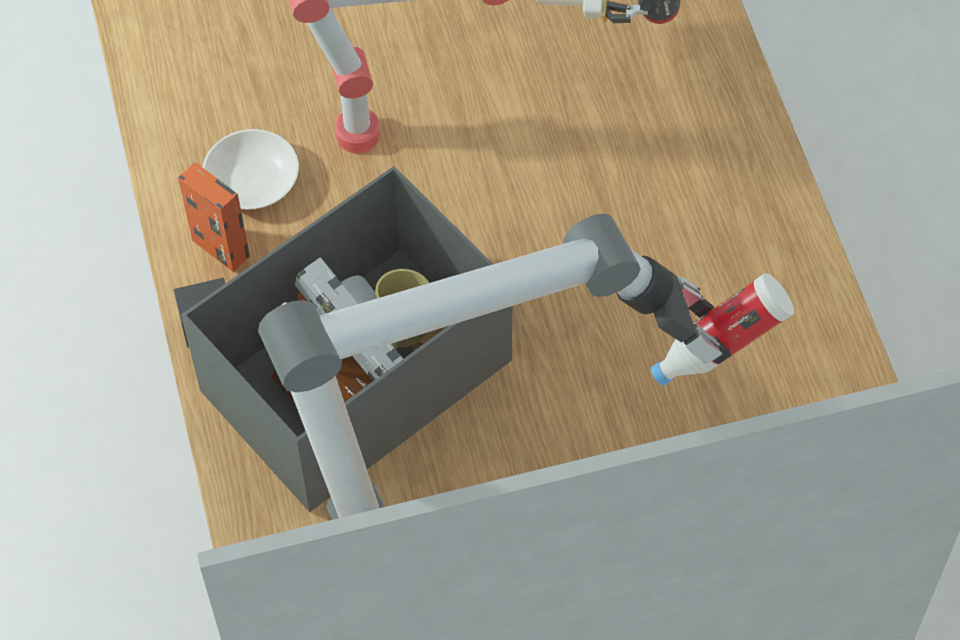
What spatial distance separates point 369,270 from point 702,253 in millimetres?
505

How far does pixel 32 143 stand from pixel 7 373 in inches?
19.98

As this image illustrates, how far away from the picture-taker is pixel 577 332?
129.06 inches

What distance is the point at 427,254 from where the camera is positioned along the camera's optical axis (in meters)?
3.26

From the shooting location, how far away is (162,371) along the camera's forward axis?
13.132 ft

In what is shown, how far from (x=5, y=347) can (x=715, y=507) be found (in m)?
1.68

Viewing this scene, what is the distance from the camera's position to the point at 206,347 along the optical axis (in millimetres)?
3039

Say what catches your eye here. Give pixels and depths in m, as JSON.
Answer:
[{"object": "bottle", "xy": [731, 326], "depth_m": 2.890}, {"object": "bowl", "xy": [254, 166], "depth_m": 3.430}]

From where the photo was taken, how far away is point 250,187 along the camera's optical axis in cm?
341.0

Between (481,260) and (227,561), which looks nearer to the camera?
(227,561)

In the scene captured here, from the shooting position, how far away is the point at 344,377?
10.210ft

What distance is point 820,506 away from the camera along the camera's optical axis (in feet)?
9.63

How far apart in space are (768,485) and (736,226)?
0.65 meters

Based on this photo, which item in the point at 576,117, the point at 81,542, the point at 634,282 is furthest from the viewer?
the point at 81,542

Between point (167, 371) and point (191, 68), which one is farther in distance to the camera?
point (167, 371)

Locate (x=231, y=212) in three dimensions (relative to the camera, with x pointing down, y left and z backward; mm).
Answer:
(-157, 363, -3219)

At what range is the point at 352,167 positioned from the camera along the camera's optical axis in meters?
3.43

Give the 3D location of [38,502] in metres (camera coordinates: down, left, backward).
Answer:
(0.320, 0.775, -3.872)
